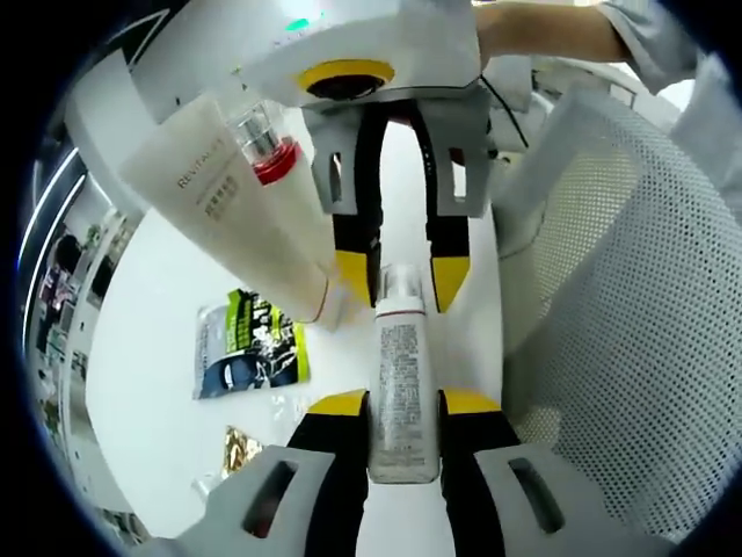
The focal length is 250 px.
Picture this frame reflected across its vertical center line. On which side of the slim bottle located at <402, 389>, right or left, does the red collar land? right
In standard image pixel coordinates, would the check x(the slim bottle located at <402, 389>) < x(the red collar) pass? no
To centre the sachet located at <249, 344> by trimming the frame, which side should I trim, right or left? right
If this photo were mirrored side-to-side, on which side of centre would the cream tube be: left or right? right
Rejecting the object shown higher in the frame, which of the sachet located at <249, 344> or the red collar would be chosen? the sachet
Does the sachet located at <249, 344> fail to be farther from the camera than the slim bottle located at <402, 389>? no
